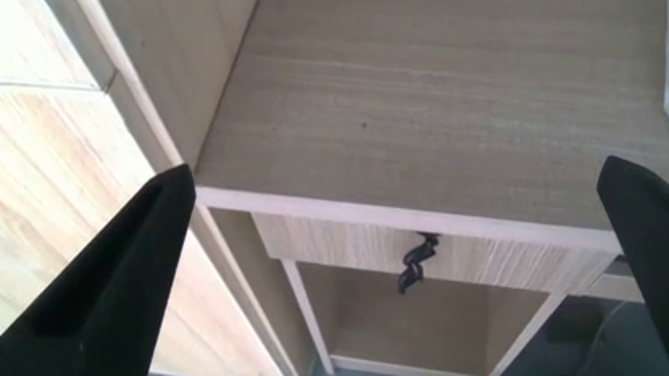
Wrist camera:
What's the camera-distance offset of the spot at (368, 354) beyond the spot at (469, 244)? Approx. 48.0 cm
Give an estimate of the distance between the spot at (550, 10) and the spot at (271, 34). Approx. 24.8 cm
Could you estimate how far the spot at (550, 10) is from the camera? Approx. 46.8 cm
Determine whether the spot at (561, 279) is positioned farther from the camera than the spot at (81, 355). Yes
